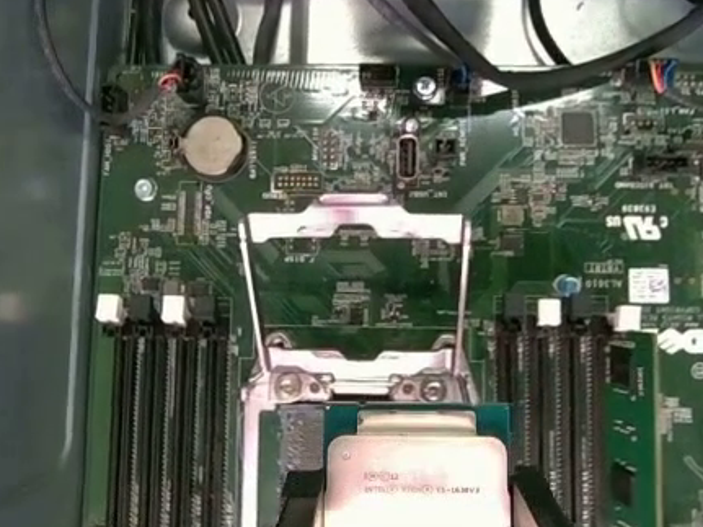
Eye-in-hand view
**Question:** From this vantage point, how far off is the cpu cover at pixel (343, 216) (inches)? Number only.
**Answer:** 8.5

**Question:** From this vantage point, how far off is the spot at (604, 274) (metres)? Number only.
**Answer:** 0.211

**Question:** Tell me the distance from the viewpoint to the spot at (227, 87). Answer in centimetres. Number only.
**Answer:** 22.3

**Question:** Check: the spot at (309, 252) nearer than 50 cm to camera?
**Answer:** yes

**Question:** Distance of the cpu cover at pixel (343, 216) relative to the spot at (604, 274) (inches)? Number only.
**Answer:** 3.5

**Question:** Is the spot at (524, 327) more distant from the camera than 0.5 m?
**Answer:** no

